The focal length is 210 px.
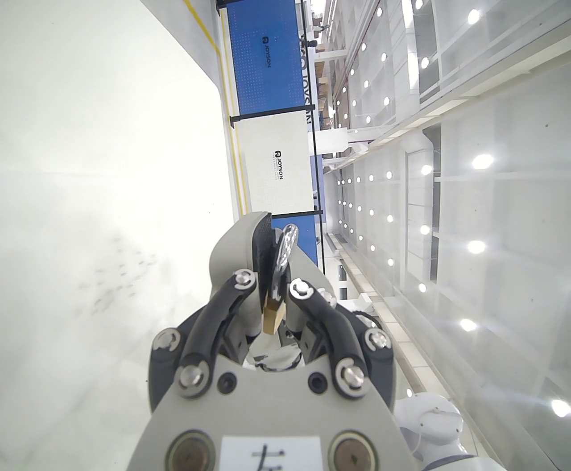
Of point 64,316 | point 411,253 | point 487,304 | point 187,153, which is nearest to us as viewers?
point 64,316

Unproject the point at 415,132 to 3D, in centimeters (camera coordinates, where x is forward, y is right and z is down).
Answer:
(416.3, 278.1, -207.4)

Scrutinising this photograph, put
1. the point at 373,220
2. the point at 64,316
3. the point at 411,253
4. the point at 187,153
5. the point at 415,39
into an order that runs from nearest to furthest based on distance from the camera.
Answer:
the point at 64,316, the point at 187,153, the point at 415,39, the point at 411,253, the point at 373,220

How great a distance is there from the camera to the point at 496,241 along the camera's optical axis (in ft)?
9.270

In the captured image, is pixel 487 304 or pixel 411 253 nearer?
pixel 487 304

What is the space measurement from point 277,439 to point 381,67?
6153mm

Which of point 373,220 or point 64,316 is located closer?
point 64,316

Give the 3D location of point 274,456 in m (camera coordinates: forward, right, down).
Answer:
(0.046, -0.001, 0.050)

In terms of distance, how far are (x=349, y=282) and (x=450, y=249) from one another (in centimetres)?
301.4

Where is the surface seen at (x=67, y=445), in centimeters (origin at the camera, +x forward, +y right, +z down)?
(15.9, -18.6, 18.5)

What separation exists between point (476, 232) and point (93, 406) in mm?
4383

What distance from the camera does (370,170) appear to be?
19.373ft

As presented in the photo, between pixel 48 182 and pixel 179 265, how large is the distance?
0.737ft

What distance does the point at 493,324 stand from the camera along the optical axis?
2943 millimetres

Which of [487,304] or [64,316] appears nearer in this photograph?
[64,316]

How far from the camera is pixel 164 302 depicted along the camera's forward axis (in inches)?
12.52

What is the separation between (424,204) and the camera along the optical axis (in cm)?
421.5

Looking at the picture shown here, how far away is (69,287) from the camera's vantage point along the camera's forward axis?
0.181m

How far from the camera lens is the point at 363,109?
5541 millimetres

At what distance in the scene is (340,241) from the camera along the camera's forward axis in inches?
272.88

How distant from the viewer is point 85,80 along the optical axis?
19.6cm

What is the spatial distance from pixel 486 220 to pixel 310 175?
2706 millimetres

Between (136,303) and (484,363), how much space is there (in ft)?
15.882
